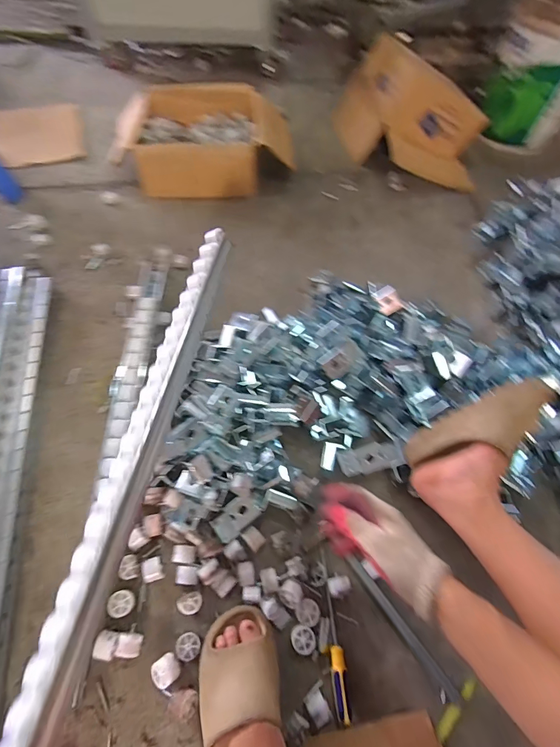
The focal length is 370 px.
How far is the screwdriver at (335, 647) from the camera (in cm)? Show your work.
Edge pixels: (324, 552), (343, 727)
Physical size across the view ≈ 27.3 cm
Apparent size = √((343 − 324)² + (727 − 552)²) = 176 px
Distance from the camera = focal length × physical size / apparent size = 370 × 27.3 / 176 = 57.4 cm
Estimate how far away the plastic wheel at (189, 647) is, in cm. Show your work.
Edge pixels: (188, 631), (188, 663)
Physical size across the view ≈ 4.7 cm
Apparent size = 663 − 631 = 32 px
Distance from the camera = focal length × physical size / apparent size = 370 × 4.7 / 32 = 54.3 cm
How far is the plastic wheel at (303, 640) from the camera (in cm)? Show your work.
Edge pixels: (302, 625), (303, 656)
Physical size across the view ≈ 4.9 cm
Apparent size = √((303 − 302)² + (656 − 625)²) = 31 px
Distance from the camera = focal length × physical size / apparent size = 370 × 4.9 / 31 = 58.5 cm
